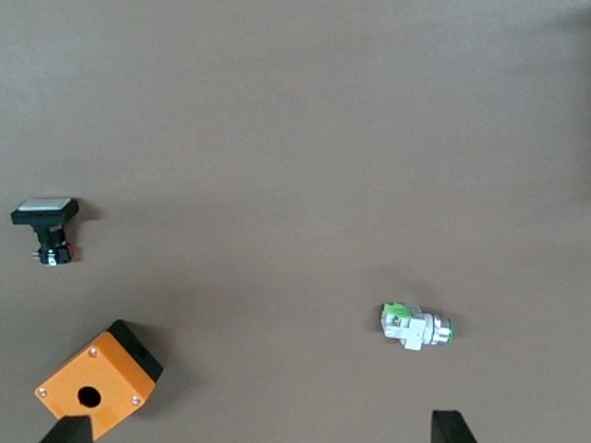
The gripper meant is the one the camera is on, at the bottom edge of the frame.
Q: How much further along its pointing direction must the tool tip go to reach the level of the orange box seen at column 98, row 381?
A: The orange box seen at column 98, row 381 is 33.7 centimetres ahead.
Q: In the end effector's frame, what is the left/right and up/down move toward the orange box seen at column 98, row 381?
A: You'd move 17.3 centimetres left and 12.2 centimetres down.
